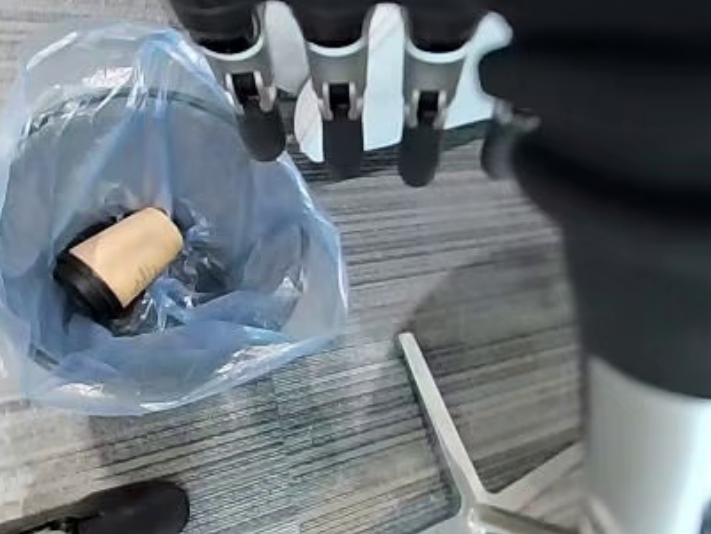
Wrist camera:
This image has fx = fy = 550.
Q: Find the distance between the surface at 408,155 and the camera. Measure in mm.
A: 174 millimeters
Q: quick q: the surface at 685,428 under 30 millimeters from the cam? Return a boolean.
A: false
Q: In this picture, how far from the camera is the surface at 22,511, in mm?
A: 541 millimeters
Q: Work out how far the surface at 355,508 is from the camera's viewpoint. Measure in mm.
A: 624 millimeters
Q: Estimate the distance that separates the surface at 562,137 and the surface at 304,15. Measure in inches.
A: 2.8 inches
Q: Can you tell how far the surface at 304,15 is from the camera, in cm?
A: 10.9 centimeters
